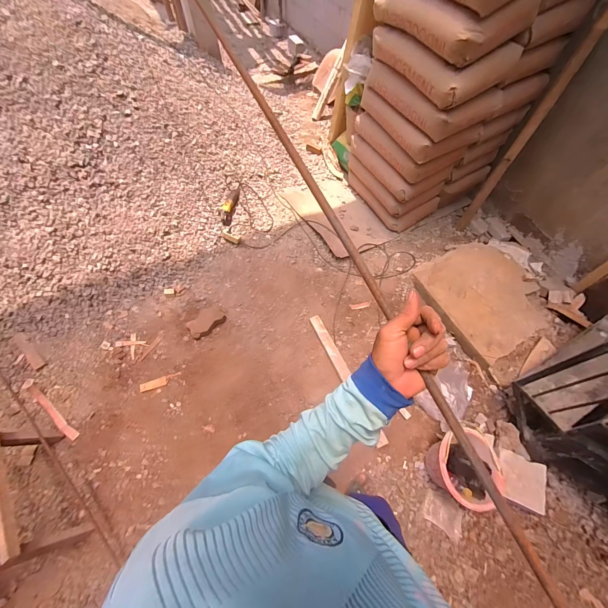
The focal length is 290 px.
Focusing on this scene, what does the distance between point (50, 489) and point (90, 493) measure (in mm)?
168

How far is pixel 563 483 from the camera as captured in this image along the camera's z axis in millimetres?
1260

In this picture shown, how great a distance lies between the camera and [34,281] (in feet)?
5.71

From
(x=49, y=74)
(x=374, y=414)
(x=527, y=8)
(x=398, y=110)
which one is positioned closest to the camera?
(x=374, y=414)

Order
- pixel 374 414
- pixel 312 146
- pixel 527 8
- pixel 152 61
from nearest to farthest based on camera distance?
pixel 374 414
pixel 527 8
pixel 152 61
pixel 312 146

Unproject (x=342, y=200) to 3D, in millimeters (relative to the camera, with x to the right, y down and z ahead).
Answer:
(301, -814, 2250)

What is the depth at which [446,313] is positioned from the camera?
1554 millimetres

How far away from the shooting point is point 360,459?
51.78 inches

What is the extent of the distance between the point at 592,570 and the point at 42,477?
221.4cm

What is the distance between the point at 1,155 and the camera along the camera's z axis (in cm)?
174.9

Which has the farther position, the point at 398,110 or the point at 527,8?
the point at 398,110

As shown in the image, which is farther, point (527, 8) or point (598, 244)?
point (598, 244)

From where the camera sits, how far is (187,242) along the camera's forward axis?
200.5 centimetres

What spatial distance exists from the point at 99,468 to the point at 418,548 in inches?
55.82

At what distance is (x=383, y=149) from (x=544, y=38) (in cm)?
79.3

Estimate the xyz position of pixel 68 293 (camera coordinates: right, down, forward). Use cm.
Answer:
(-144.2, -6.7, 175.6)

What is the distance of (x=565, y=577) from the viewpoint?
41.89 inches

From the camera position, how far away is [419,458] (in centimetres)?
132.6

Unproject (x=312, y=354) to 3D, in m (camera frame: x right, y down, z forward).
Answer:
(0.046, 0.288, 1.624)

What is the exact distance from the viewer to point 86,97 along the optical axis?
1.83m

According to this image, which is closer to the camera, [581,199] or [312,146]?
[581,199]

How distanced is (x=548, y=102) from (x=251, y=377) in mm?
2109

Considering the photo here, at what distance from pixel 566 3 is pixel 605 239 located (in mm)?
1109
